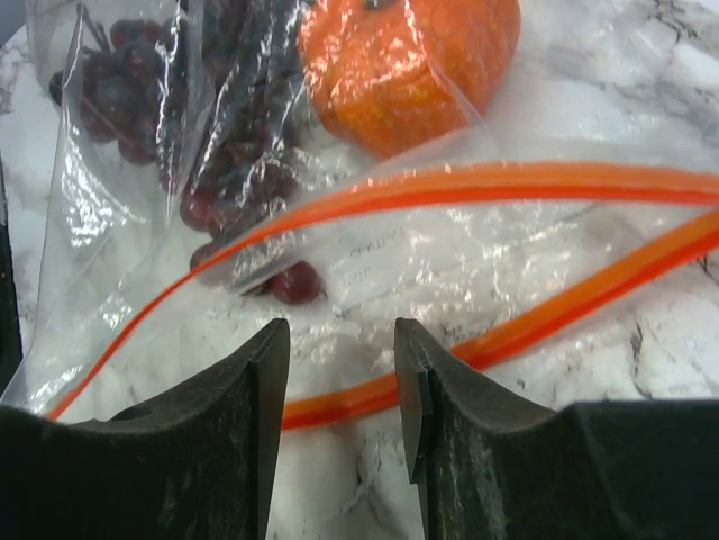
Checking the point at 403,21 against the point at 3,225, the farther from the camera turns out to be the point at 3,225.
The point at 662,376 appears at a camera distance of 12.1 cm.
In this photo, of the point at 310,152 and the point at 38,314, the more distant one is the point at 38,314.
